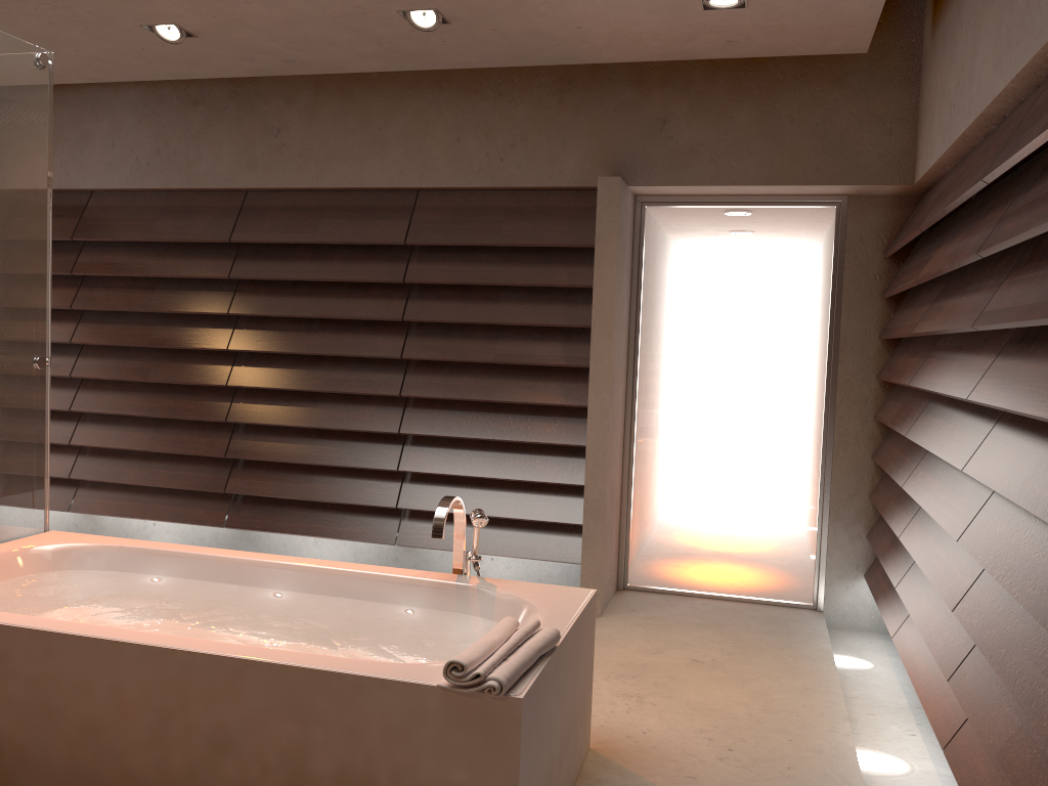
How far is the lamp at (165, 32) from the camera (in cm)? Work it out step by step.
Opposite edges: (142, 26), (194, 35)
Physical span ≈ 22.4 cm
Apparent span = √((194 - 142)² + (35 - 26)²) = 53 px
Focal length ≈ 910 px
Depth = focal length × physical span / apparent span = 910 × 22.4 / 53 = 384.6 cm
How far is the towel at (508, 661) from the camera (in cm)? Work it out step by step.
Opposite edges: (450, 687), (538, 619)
Physical span ≈ 26.0 cm
Apparent span = √((538 - 450)² + (687 - 619)²) = 111 px
Depth = focal length × physical span / apparent span = 910 × 26.0 / 111 = 213.2 cm
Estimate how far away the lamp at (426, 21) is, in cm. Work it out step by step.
Opposite edges: (398, 10), (449, 23)
Physical span ≈ 20.4 cm
Apparent span = √((449 - 398)² + (23 - 10)²) = 53 px
Depth = focal length × physical span / apparent span = 910 × 20.4 / 53 = 350.3 cm
